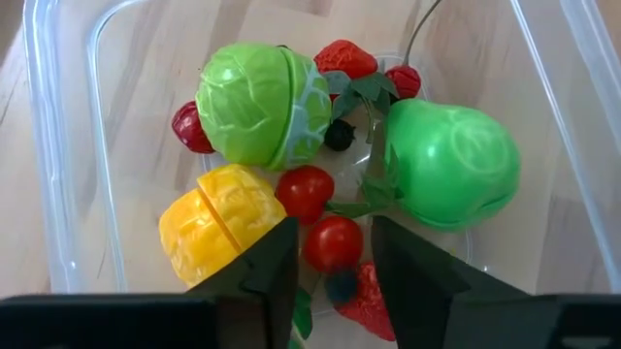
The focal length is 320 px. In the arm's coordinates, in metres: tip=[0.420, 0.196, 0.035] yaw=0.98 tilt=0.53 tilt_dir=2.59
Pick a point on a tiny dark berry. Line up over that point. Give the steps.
Tiny dark berry: pixel (340, 137)
Going straight down, the gripper lands at: (339, 232)
Offset right in the picture ≈ 0.002 m
Offset up in the picture ≈ 0.042 m
Picture right, in the arm's axes = (cos(yaw), sin(yaw)) = (cos(0.98), sin(0.98)) = (0.557, 0.830)
Picture up, in the arm's axes = (-sin(yaw), cos(yaw)) = (-0.830, 0.557)
Move = offset right × picture right + offset up × picture up = 0.002 × (0.557, 0.830) + 0.042 × (-0.830, 0.557) = (-0.034, 0.025) m
New position = tip + move = (0.420, 0.196) + (-0.034, 0.025) = (0.386, 0.221) m
Distance to move = √((-0.034)² + 0.025²) = 0.042 m
Lined up to begin with (within 0.02 m)? 0.042 ≥ 0.02, so no
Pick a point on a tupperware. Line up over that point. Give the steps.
Tupperware: pixel (514, 58)
Going straight down, the gripper lands at: (339, 232)
Offset right in the picture ≈ 0.096 m
Offset up in the picture ≈ 0.092 m
Picture right, in the arm's axes = (cos(yaw), sin(yaw)) = (cos(0.98), sin(0.98)) = (0.557, 0.830)
Picture up, in the arm's axes = (-sin(yaw), cos(yaw)) = (-0.830, 0.557)
Move = offset right × picture right + offset up × picture up = 0.096 × (0.557, 0.830) + 0.092 × (-0.830, 0.557) = (-0.023, 0.131) m
New position = tip + move = (0.420, 0.196) + (-0.023, 0.131) = (0.397, 0.327) m
Distance to move = √((-0.023)² + 0.131²) = 0.133 m
Lined up to begin with (within 0.02 m)? 0.133 ≥ 0.02, so no
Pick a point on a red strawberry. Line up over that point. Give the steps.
Red strawberry: pixel (186, 122)
Going straight down, the gripper lands at: (339, 232)
Offset right in the picture ≈ -0.066 m
Offset up in the picture ≈ 0.048 m
Picture right, in the arm's axes = (cos(yaw), sin(yaw)) = (cos(0.98), sin(0.98)) = (0.557, 0.830)
Picture up, in the arm's axes = (-sin(yaw), cos(yaw)) = (-0.830, 0.557)
Move = offset right × picture right + offset up × picture up = -0.066 × (0.557, 0.830) + 0.048 × (-0.830, 0.557) = (-0.077, -0.028) m
New position = tip + move = (0.420, 0.196) + (-0.077, -0.028) = (0.343, 0.168) m
Distance to move = √((-0.077)² + (-0.028)²) = 0.082 m
Lined up to begin with (within 0.02 m)? 0.082 ≥ 0.02, so no
